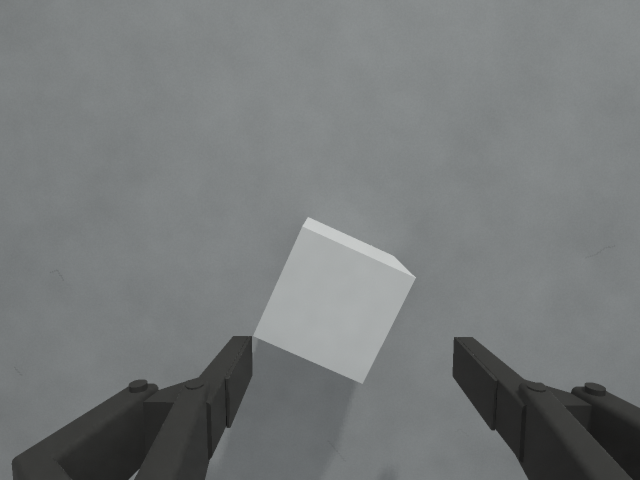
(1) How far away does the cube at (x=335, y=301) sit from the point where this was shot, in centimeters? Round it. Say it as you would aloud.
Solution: fourteen centimetres
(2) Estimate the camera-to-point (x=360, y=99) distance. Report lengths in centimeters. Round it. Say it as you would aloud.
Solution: seventeen centimetres
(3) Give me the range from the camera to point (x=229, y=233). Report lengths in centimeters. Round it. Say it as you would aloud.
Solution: eighteen centimetres
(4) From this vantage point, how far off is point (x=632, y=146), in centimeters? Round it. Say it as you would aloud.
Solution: seventeen centimetres
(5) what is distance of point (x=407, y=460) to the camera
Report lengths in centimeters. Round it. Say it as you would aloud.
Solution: nineteen centimetres
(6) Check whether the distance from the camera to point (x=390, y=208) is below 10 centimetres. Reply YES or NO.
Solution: NO
